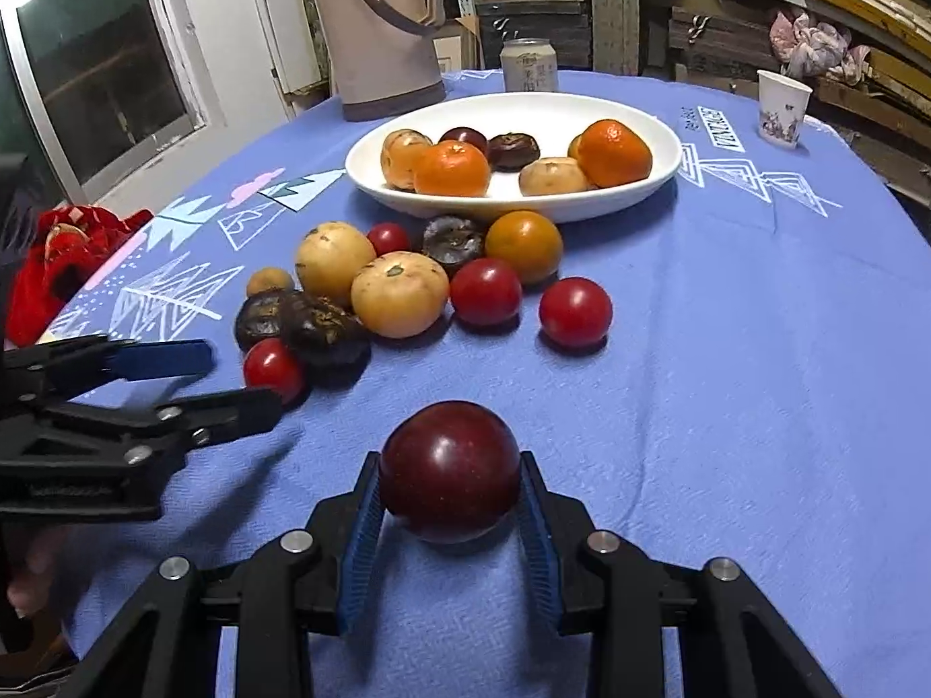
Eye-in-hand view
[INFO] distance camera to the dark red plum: 9.7 cm
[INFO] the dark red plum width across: 3.6 cm
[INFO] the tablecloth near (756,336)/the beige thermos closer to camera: the tablecloth
